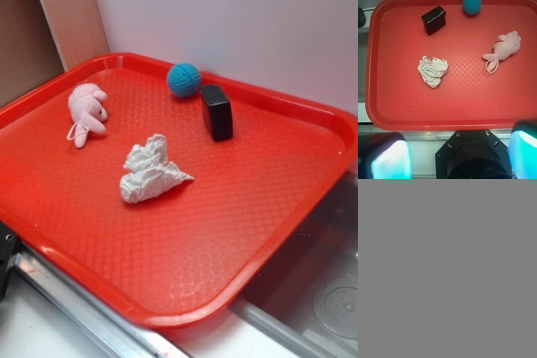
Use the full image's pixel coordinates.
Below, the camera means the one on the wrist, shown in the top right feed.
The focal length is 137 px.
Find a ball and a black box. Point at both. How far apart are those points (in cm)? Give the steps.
Ball: at (472, 4), depth ≈ 27.9 cm
Black box: at (433, 19), depth ≈ 26.5 cm
Gap in the image plane ≈ 8.8 cm
Depth gap = 27.9 - 26.5 = 1.4 cm
Distance = √(gap in the image plane² + depth gap²) = √(8.8² + 1.4²) = 8.9 cm
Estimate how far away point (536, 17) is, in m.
0.314
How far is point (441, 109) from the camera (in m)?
0.291
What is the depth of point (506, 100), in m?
0.296
